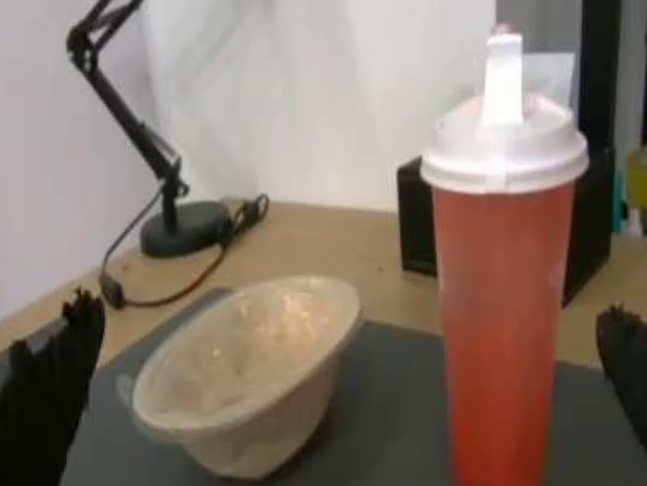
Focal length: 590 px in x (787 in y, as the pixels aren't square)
Looking at the surface at (431, 69) and the cup located at (503, 345), what sits nearer the lens is the cup located at (503, 345).
From where the picture was taken, the surface at (265, 128) is about 41.2 in away.
The camera sees the surface at (46, 482) at a depth of 3.5 in.
In the comparison between the surface at (387, 22) and the surface at (122, 41), the closer to the camera is the surface at (387, 22).
In camera coordinates, the surface at (532, 301) has a depth of 12.6 in.
The surface at (387, 22) lies at a distance from the cup located at (503, 345) of about 23.8 in.
The surface at (325, 40) lies at roughly 36.8 in from the camera.
A string stretched from the surface at (122, 41) to the surface at (46, 482) would measure 46.2 in.
